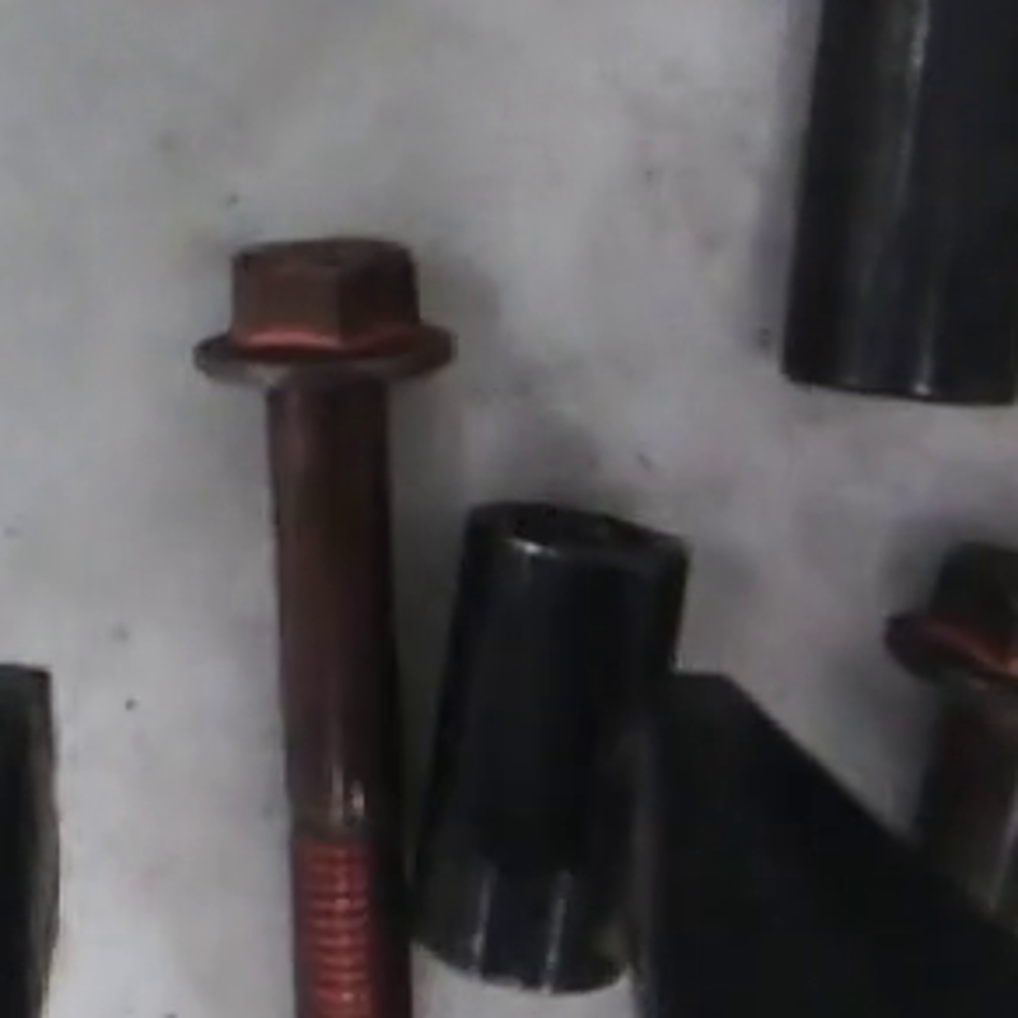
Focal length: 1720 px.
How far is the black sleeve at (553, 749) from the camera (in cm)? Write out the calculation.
Actual size ~ 1.6 cm
Edge pixels: (434, 733), (642, 761)
Size in pixels = sqrt((642 - 434)**2 + (761 - 733)**2) = 210 px
Depth = focal length * actual size / size in pixels = 1720 * 1.6 / 210 = 13.1 cm
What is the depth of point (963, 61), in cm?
12.7
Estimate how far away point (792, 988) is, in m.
0.095
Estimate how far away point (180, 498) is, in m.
0.146
